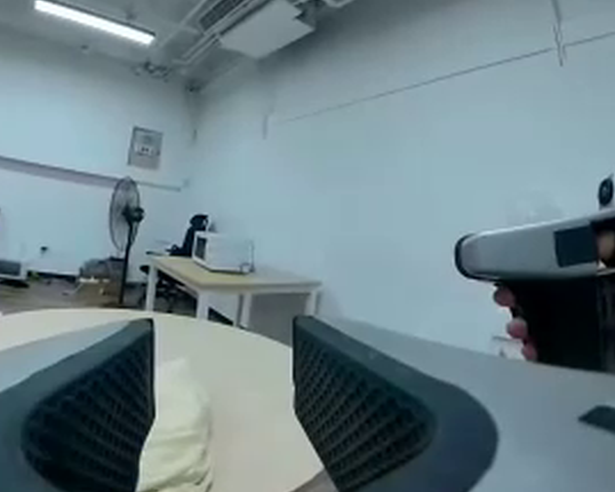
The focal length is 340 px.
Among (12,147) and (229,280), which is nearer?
(229,280)

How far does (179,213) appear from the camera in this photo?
18.105ft

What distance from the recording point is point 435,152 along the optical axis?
241.7 centimetres

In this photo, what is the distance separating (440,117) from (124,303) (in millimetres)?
4068

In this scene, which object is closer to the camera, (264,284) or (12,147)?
(264,284)

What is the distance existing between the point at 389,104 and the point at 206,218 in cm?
287.8

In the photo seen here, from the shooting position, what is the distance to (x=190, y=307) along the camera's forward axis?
465.0 cm

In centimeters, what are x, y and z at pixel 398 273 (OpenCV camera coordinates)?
(66.3, 20.7, 262.4)

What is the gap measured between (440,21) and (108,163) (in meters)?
4.81

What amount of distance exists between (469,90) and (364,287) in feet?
5.34

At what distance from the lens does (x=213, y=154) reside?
4814 mm

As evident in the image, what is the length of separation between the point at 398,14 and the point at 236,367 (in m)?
2.93

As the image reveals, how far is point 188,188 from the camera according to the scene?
5331 mm

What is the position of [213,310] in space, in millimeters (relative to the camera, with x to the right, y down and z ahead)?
(-1234, 899, 4677)

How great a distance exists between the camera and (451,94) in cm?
230.0

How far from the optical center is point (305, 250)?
332.6 centimetres

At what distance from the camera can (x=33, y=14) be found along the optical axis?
305.0cm

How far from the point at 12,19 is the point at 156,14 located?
217.0 cm

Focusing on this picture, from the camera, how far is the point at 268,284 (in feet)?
8.58

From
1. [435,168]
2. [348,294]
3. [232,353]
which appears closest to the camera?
[232,353]

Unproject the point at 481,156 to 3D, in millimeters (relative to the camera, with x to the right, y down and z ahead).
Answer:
(1140, -524, 2172)

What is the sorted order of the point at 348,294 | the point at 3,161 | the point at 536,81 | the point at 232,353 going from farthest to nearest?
the point at 3,161, the point at 348,294, the point at 536,81, the point at 232,353
